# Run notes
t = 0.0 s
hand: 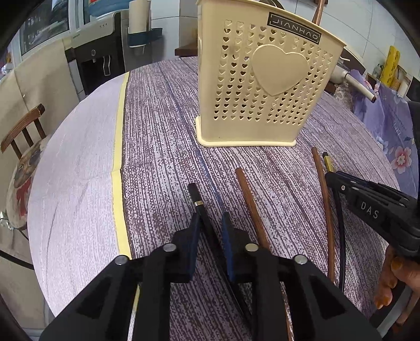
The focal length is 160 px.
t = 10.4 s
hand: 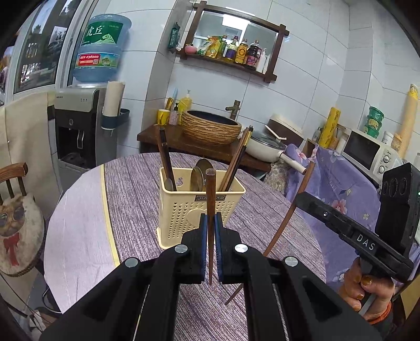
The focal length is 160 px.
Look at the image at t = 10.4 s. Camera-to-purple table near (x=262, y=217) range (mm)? 471
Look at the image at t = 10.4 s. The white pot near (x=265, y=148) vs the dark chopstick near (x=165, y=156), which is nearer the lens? dark chopstick
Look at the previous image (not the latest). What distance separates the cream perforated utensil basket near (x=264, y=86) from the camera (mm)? 121
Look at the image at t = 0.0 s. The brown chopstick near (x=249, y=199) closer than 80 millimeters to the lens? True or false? false
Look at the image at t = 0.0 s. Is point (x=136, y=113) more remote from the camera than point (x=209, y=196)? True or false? true
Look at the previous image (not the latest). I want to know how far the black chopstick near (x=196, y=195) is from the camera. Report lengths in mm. 143
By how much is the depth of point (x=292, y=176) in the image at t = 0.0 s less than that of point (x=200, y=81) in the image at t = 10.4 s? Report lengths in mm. 905
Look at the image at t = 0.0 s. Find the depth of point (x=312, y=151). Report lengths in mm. 191
